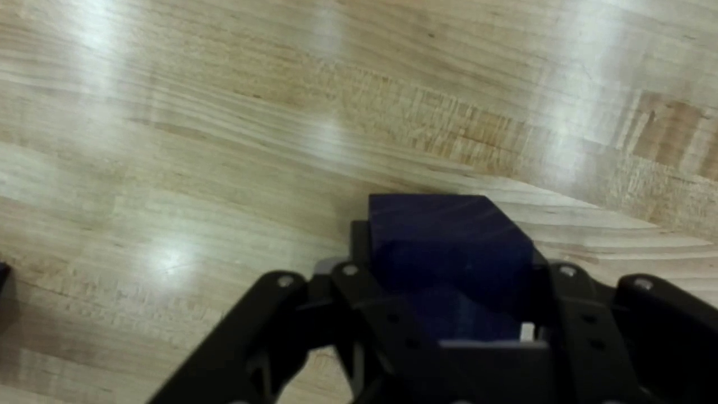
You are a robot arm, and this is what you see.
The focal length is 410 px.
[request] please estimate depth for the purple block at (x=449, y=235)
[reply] 13.3cm
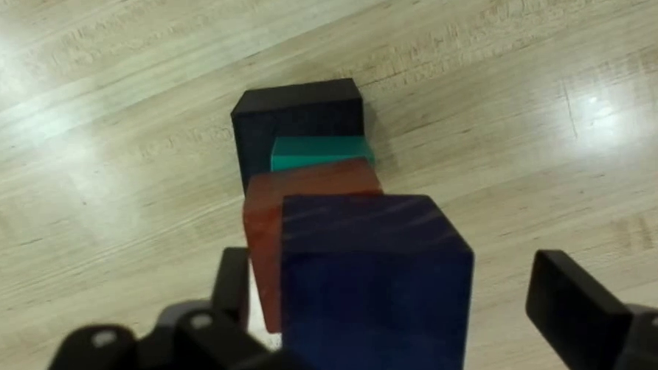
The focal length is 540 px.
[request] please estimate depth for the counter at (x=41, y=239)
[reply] 36.3cm
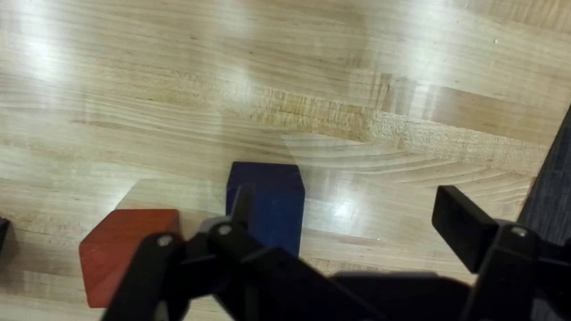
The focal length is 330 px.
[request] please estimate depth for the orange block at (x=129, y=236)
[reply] 21.6cm
